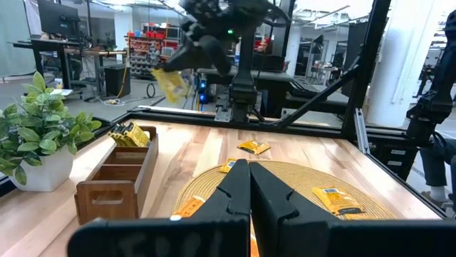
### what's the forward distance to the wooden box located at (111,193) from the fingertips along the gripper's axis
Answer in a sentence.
The wooden box is 17.3 cm ahead.

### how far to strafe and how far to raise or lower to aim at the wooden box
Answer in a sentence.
Translate 17.6 cm to the left and 13.6 cm down.

